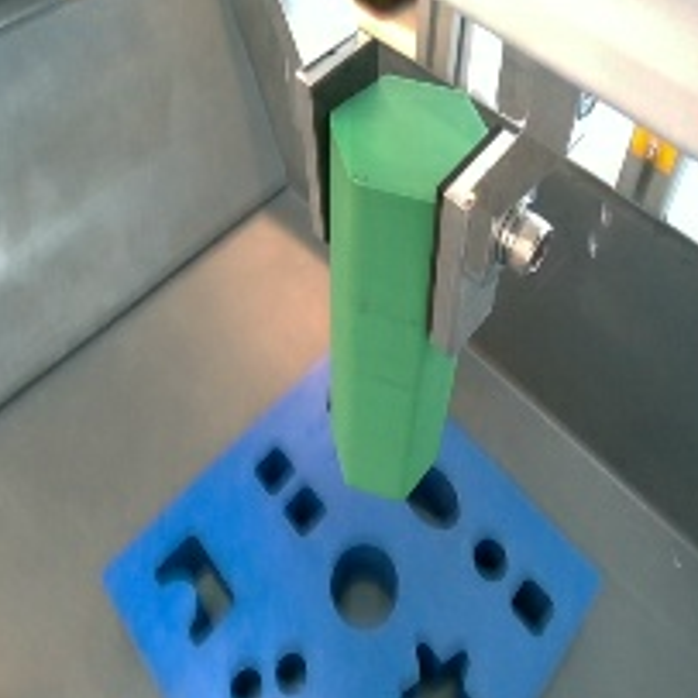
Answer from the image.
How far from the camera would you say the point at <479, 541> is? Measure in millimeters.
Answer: That's 355mm.
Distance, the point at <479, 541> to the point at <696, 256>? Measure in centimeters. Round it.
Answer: Looks like 19cm.
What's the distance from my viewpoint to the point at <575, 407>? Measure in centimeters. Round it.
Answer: I'd say 44cm.
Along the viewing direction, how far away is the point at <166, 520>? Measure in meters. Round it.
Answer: 0.37m, roughly.
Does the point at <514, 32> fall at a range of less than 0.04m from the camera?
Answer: no
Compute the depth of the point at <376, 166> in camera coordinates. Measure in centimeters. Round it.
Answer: Roughly 12cm.
